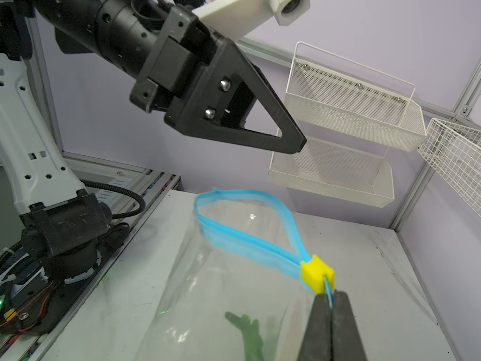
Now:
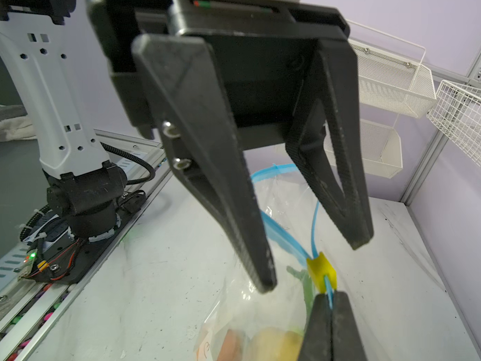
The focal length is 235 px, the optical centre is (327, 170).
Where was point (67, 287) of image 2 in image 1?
[36, 339]
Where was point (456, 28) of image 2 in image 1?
[443, 67]
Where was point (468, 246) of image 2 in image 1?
[458, 278]
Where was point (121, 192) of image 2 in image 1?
[105, 228]
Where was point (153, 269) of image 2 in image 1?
[135, 313]
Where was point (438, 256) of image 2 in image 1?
[429, 286]
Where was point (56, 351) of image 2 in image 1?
out of view
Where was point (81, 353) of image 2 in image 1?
out of view
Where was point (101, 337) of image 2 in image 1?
out of view
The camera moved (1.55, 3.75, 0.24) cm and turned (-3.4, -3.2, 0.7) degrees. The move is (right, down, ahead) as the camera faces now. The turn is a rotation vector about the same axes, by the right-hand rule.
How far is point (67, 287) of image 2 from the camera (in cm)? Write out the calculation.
Same point in image 1: (36, 339)
Lens distortion: small, but non-square pixels can throw off triangulation
Depth by eye ≈ 36.7 cm
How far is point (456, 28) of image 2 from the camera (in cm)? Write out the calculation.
Same point in image 1: (443, 67)
Lens distortion: small, but non-square pixels can throw off triangulation
Depth by eye ≈ 58.2 cm
